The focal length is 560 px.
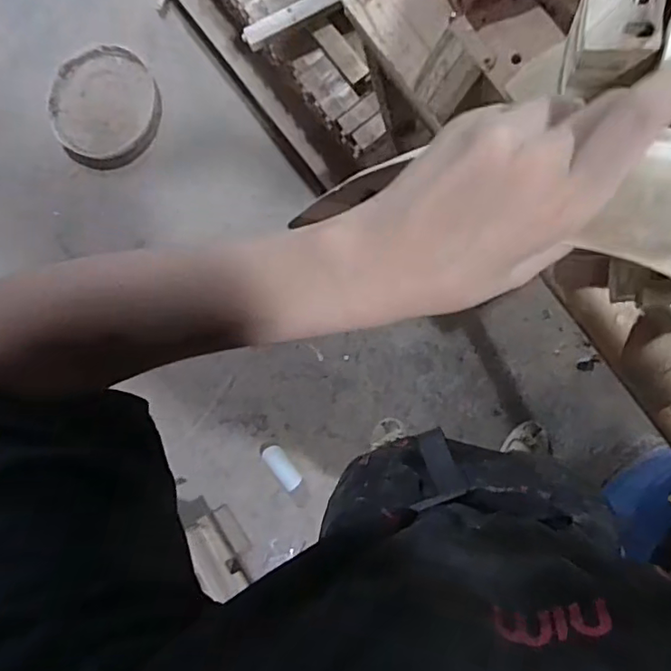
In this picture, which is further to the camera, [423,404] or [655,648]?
[423,404]

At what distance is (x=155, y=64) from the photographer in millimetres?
1648

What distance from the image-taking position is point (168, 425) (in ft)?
4.753

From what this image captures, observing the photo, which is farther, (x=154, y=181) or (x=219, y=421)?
(x=154, y=181)

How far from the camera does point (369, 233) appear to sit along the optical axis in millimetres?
217

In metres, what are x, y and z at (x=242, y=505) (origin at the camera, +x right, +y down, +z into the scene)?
(-0.242, 0.448, 1.464)

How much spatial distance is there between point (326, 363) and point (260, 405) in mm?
213

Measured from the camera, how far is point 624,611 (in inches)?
10.71

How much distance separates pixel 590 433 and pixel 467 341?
38.0 cm

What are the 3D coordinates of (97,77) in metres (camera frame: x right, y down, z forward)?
(-0.659, -0.716, 1.661)

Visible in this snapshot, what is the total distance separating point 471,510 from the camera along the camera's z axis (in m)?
0.420

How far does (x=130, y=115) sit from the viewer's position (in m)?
1.621

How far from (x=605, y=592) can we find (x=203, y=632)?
21.5cm

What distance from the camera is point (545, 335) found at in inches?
52.48

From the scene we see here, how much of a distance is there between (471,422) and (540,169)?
121.4 centimetres

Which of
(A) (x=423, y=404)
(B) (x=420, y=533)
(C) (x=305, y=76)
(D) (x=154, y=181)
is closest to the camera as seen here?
(B) (x=420, y=533)

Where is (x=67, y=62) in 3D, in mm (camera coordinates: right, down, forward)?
(-752, -766, 1691)

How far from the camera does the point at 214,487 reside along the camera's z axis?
148.6cm

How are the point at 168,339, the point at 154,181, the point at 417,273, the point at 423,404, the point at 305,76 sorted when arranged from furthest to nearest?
the point at 154,181, the point at 423,404, the point at 305,76, the point at 168,339, the point at 417,273

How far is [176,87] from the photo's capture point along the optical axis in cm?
164.0

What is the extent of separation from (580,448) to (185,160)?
1330 mm

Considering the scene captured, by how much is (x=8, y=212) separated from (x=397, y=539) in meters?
1.722

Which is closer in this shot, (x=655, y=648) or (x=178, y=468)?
(x=655, y=648)
